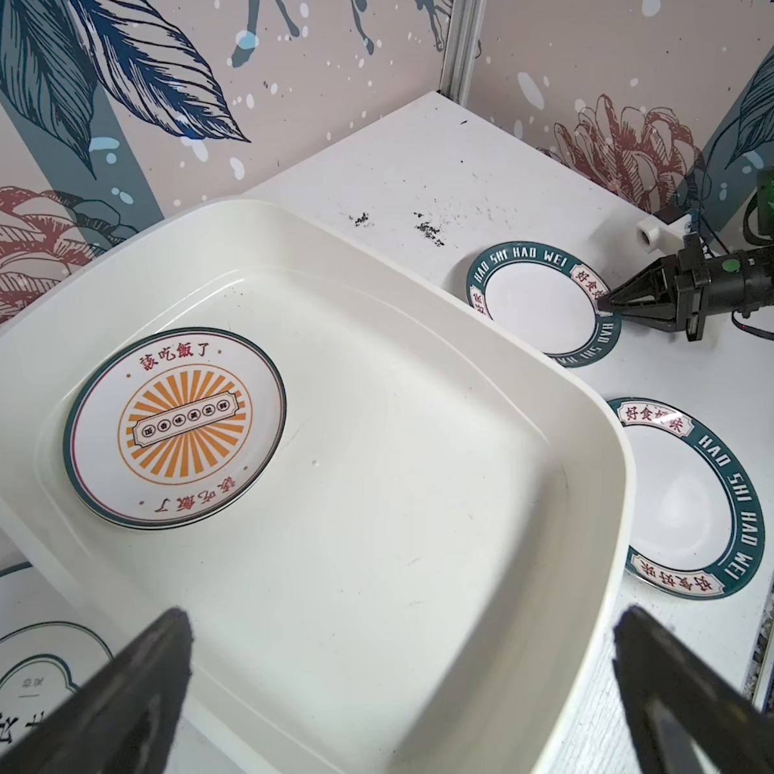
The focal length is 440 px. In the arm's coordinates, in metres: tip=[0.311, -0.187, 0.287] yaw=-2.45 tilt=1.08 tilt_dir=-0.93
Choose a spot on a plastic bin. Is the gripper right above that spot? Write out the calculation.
Plastic bin: pixel (616, 469)
Spot straight below the gripper: (366, 683)
Error right in the image ≈ 0.188 m
Error up in the image ≈ 0.125 m
Image right, in the arm's axes = (cos(yaw), sin(yaw)) = (cos(-2.45), sin(-2.45)) = (-0.770, -0.638)
Image up, in the arm's axes = (-sin(yaw), cos(yaw)) = (0.638, -0.770)
Move = error right * image right + error up * image up = 0.188 * (-0.770, -0.638) + 0.125 * (0.638, -0.770) = (-0.065, -0.216) m
Goal = tip + move = (0.311, -0.187) + (-0.065, -0.216) = (0.246, -0.403) m
Distance to move = sqrt((-0.065)^2 + (-0.216)^2) = 0.226 m
Lined up (within 0.02 m)? 0.226 >= 0.02, so no
